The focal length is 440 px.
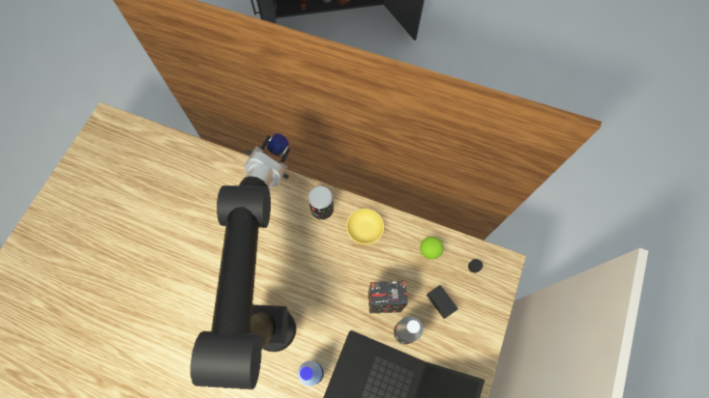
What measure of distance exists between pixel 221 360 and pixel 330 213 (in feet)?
2.262

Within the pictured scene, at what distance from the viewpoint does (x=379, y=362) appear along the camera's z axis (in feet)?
3.957

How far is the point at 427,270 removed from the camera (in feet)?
4.323

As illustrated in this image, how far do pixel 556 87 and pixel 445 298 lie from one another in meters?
1.828

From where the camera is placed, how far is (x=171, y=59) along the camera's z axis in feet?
5.480

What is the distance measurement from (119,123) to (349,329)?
1.068 metres

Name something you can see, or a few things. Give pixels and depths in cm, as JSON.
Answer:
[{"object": "bottle", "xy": [310, 373], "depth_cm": 99.0}, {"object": "cylinder", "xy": [278, 144], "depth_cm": 117.0}, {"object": "can", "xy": [321, 202], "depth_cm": 127.7}, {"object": "box", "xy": [442, 301], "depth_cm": 125.1}]

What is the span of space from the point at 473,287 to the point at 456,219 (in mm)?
762

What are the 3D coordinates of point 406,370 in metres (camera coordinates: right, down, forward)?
(0.143, 0.474, 1.200)

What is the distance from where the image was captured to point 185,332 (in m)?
1.238

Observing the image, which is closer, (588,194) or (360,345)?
(360,345)

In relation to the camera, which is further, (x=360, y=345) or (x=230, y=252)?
(x=360, y=345)

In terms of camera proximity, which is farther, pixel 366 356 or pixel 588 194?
pixel 588 194

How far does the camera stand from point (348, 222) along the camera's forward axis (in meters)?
1.344

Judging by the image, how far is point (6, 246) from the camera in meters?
1.325

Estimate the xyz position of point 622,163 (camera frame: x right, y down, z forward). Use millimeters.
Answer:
(1403, -183, 2392)

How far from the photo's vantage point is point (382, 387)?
1182 millimetres

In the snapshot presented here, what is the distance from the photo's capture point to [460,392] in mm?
1060
